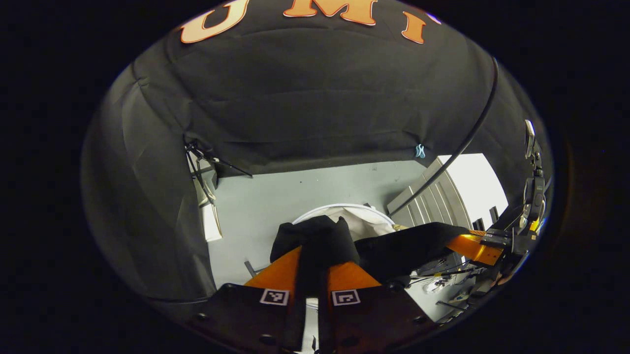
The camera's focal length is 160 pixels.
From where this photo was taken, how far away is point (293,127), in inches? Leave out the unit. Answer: 29.6
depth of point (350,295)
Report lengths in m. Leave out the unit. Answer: 0.061
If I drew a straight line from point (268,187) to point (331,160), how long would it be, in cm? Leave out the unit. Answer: 45.8
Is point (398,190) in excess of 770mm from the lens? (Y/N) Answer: Y
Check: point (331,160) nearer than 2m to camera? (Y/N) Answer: Y
